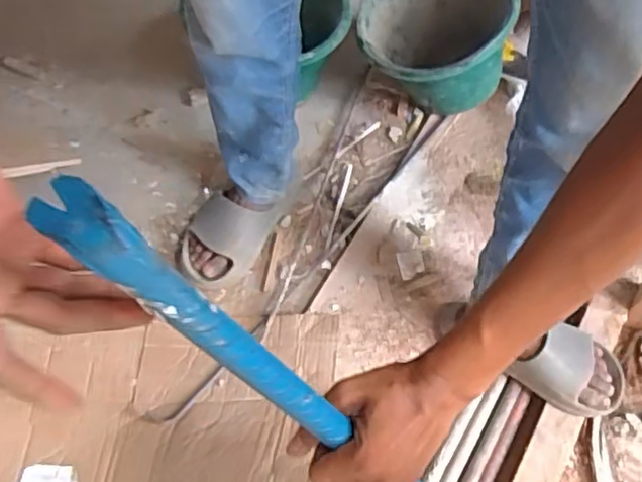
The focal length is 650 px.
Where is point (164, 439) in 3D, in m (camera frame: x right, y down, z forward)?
(-0.220, 0.282, 0.928)

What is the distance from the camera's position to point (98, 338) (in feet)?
3.198

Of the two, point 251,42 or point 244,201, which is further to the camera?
point 244,201

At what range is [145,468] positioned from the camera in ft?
2.957

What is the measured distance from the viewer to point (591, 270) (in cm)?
36.4

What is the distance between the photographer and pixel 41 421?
0.934 metres

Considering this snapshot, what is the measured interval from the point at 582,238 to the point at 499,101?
2.928 ft

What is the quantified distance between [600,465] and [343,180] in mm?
616

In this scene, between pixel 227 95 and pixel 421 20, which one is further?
pixel 421 20

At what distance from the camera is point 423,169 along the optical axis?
1.145 meters

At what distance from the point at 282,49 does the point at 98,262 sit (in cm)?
49.9

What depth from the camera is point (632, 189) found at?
13.07 inches

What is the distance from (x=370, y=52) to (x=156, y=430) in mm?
682

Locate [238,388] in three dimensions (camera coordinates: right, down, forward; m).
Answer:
(-0.118, 0.216, 0.947)

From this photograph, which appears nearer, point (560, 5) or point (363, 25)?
point (560, 5)

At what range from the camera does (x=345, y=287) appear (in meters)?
1.031

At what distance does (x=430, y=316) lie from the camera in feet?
3.316

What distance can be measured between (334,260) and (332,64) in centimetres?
41.2

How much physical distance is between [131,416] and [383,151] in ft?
2.006

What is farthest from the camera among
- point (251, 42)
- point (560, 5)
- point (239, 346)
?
point (251, 42)

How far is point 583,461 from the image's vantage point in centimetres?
88.9

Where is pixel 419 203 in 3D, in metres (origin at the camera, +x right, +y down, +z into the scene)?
(0.171, -0.063, 1.110)

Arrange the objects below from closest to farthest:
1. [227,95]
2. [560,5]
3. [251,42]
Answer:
[560,5] → [251,42] → [227,95]
